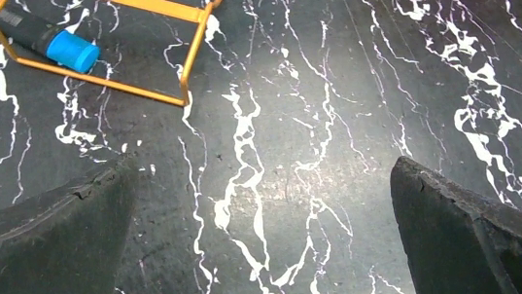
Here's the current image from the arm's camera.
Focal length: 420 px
Q: A puck slides from the blue marker near (42, 37) horizontally toward the left border of the image. Will it go over the image's central vertical line?
A: No
Q: If the blue cap near (70, 50) were slid sideways to the farther side edge of the photo, which edge would it reach, right or left?
A: Right
